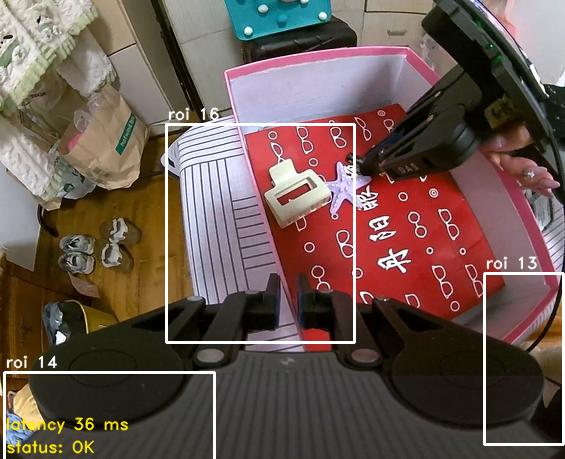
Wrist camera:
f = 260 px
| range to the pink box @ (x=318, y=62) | 9.3 inches |
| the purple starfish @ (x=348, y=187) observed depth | 10.3 inches |
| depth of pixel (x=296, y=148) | 11.2 inches |
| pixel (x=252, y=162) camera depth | 10.8 inches |
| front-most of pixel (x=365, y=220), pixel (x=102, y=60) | pixel (x=365, y=220) |
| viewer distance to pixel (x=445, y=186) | 9.7 inches |
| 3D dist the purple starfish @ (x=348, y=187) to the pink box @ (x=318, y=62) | 5.3 inches |
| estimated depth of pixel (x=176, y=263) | 37.9 inches |
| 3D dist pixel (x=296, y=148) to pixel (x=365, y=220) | 4.3 inches |
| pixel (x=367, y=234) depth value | 9.6 inches |
